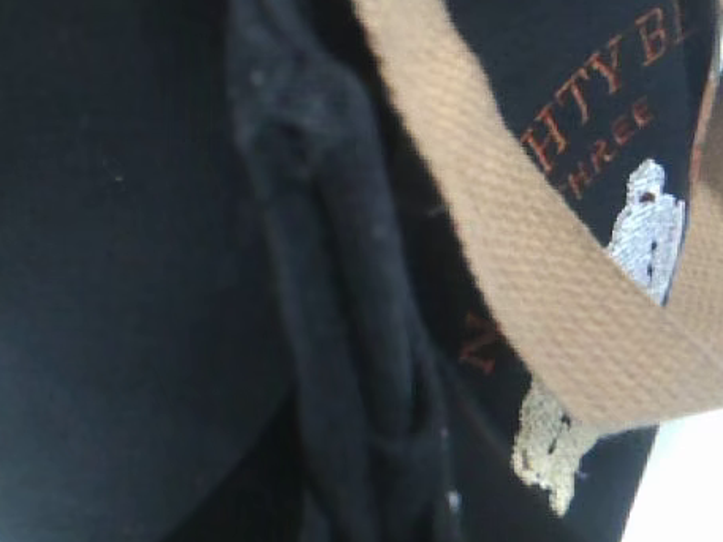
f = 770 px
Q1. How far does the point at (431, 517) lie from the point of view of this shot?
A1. 0.078 metres

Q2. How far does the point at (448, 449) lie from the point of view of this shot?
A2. 0.091 metres

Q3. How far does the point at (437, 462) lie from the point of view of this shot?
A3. 0.087 metres

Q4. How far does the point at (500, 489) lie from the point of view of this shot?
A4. 0.085 metres

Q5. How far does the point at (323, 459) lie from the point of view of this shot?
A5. 0.088 metres

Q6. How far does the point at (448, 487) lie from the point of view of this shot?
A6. 0.083 metres

